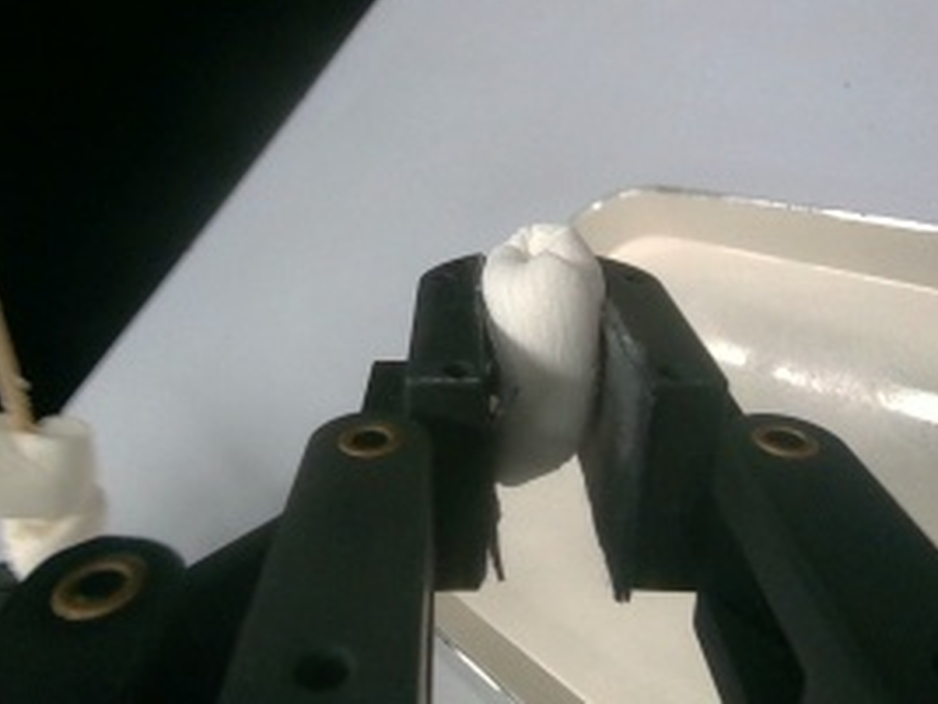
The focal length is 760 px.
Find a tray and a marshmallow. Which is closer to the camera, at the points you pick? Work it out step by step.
Tray: pixel (894, 327), depth ≈ 19.6 cm
Marshmallow: pixel (544, 274), depth ≈ 8.9 cm
Comparison: 8.9 < 19.6
Closer: marshmallow
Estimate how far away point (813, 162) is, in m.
0.240
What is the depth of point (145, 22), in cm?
82.1
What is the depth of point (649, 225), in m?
0.256
